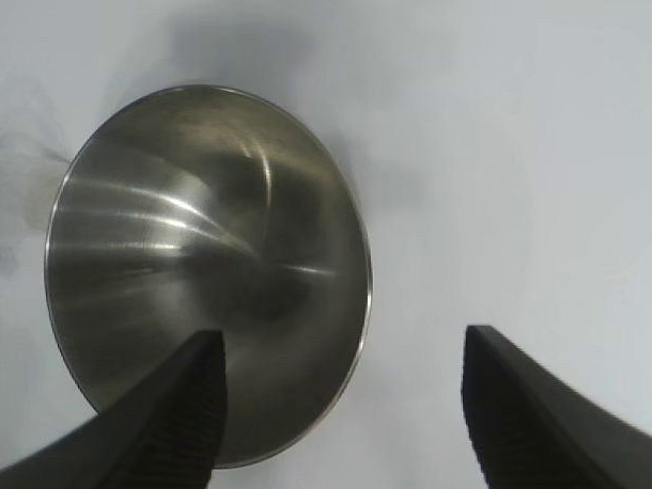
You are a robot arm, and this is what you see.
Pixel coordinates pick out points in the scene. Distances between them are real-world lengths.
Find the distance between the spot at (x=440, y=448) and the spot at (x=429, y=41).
Straight line: 25.5 cm.

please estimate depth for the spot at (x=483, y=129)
Estimated at 33.6 cm.

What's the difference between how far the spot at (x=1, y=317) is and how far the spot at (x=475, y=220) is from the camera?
10.1 cm.

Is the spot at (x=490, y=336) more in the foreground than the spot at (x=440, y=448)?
Yep

